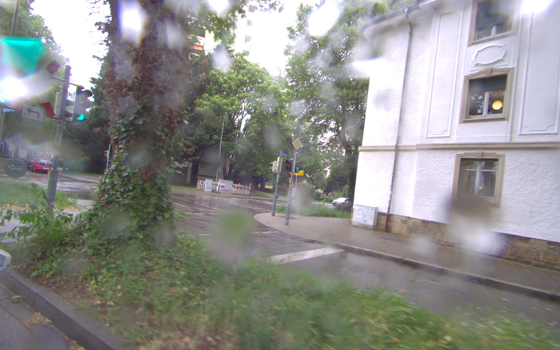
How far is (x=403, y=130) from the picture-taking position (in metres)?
13.2

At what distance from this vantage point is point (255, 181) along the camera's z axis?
1937 inches

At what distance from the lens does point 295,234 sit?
1087cm

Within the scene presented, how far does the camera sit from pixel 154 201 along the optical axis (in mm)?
3969

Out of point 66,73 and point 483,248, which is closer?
point 66,73

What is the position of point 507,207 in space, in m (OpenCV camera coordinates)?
(7.83, 0.81, 9.94)

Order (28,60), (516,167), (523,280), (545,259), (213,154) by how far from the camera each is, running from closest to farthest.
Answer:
(28,60)
(523,280)
(545,259)
(516,167)
(213,154)

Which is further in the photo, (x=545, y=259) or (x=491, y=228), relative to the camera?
(x=491, y=228)

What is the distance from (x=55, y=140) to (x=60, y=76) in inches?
53.7

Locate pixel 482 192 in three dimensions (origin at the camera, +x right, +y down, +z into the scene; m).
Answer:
(7.66, 0.37, 10.96)

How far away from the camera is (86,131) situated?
6748 mm

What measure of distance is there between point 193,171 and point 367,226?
30055 millimetres

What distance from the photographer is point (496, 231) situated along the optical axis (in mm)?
10106

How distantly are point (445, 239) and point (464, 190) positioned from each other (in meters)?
2.03

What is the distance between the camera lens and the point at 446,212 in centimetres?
1131

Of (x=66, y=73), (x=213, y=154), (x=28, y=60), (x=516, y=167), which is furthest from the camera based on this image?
(x=213, y=154)

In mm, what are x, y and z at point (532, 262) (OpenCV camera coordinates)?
(8074, 2475, 9268)

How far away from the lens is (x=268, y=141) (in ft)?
131

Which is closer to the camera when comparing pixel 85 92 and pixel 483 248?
pixel 85 92

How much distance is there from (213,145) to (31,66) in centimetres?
2724

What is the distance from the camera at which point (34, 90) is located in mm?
6116

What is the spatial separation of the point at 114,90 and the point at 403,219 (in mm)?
33661

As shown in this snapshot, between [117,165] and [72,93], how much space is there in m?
43.1
